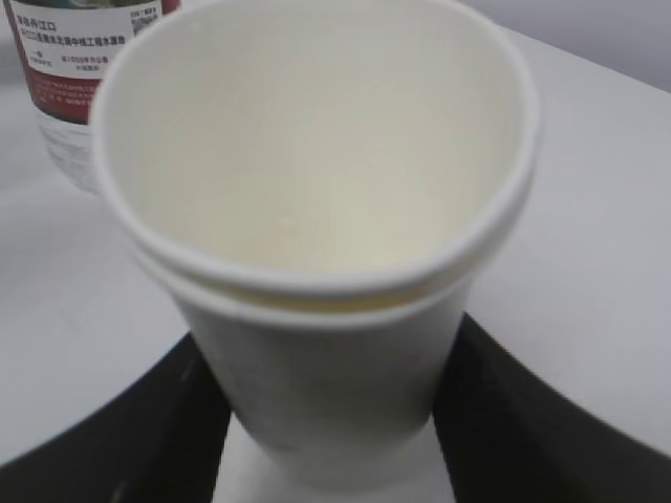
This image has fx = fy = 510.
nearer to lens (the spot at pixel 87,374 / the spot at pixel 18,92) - The spot at pixel 87,374
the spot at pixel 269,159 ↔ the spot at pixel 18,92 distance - 0.246 m
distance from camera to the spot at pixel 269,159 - 0.111 m
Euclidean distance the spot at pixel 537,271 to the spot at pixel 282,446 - 0.141 m
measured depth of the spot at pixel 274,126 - 0.106 m
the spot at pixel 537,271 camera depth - 0.211 m
